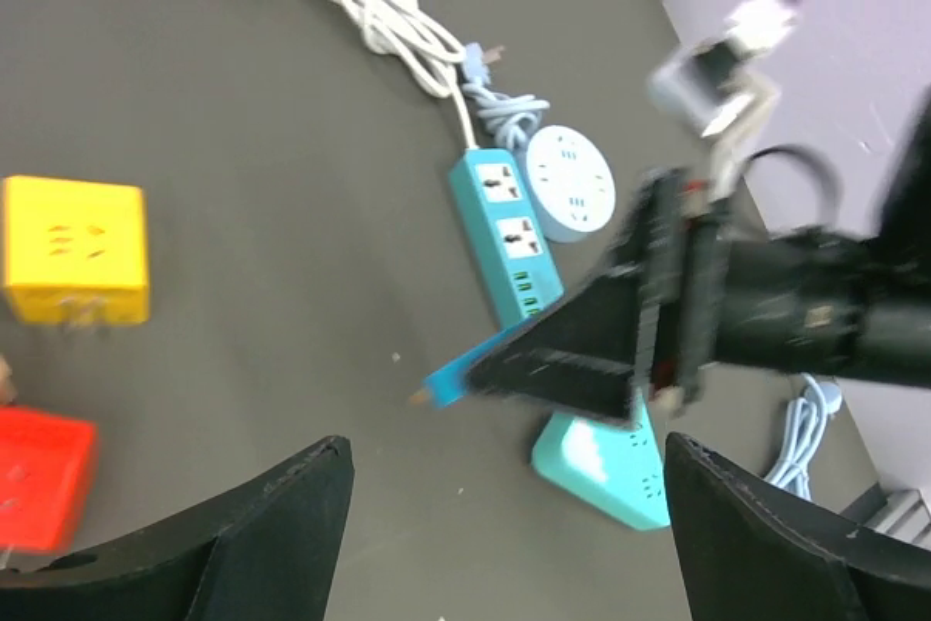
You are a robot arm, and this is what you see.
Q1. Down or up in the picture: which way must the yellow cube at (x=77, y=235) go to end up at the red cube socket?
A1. down

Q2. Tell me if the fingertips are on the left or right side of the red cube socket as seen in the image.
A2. right

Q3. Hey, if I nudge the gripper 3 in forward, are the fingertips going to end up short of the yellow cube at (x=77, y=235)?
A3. yes

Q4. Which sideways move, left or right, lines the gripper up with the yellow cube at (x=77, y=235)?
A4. left

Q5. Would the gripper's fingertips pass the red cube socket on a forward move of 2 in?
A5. no

